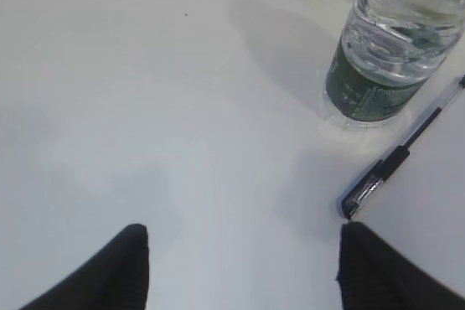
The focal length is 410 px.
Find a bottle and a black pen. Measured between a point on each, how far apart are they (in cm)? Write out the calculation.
Bottle: pixel (411, 11), depth ≈ 19.6 cm
Black pen: pixel (379, 173), depth ≈ 30.0 cm
Offset across the image ≈ 8.7 cm
Depth offset = 30.0 − 19.6 = 10.4 cm
Distance = √(offset across the image² + depth offset²) = √(8.7² + 10.4²) = 13.6 cm
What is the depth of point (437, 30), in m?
0.199
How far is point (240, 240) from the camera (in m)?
0.293
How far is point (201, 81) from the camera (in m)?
0.335
